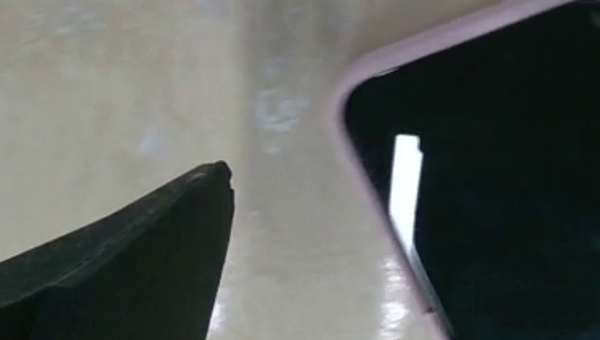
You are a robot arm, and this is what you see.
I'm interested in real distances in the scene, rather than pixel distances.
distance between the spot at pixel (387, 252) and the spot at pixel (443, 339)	27 mm
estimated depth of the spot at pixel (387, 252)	191 mm
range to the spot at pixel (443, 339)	186 mm
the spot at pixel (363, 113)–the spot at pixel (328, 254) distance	50 mm
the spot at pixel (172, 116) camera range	189 mm
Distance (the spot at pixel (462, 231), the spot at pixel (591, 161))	36 mm
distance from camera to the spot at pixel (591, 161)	152 mm
